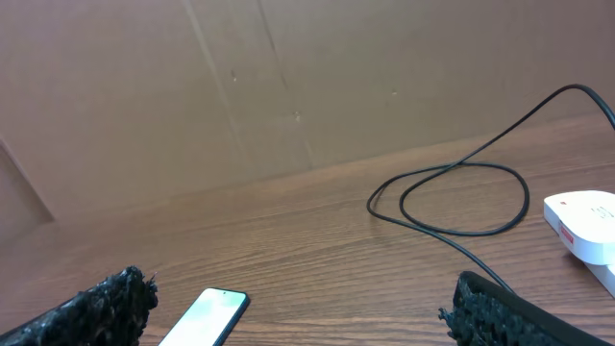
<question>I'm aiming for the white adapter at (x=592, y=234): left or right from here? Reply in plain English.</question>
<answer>To grasp the white adapter at (x=592, y=234), the jaws have to slide right.</answer>
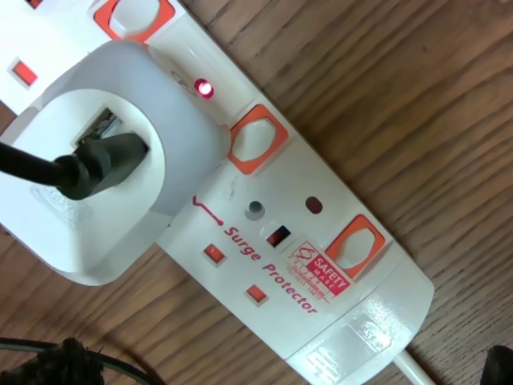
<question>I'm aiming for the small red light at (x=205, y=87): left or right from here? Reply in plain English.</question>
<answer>To grasp the small red light at (x=205, y=87), the jaws have to slide left.</answer>
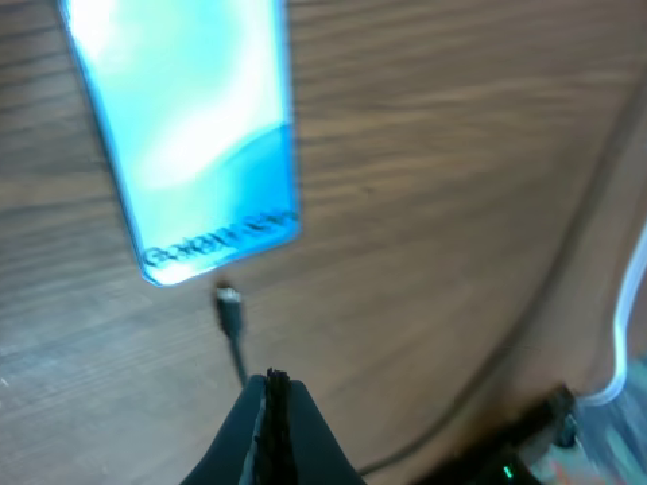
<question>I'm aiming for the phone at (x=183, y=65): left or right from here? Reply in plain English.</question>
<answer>To grasp the phone at (x=183, y=65), the jaws have to slide left.</answer>
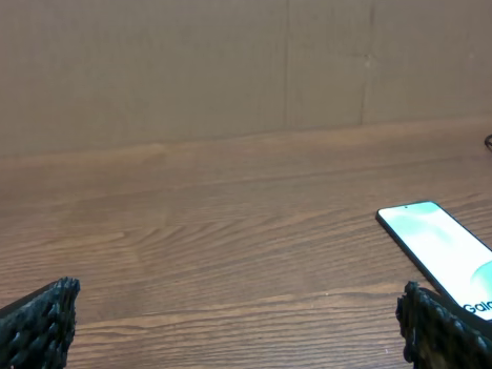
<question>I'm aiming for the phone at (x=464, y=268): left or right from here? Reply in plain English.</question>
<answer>To grasp the phone at (x=464, y=268), the jaws have to slide right.</answer>
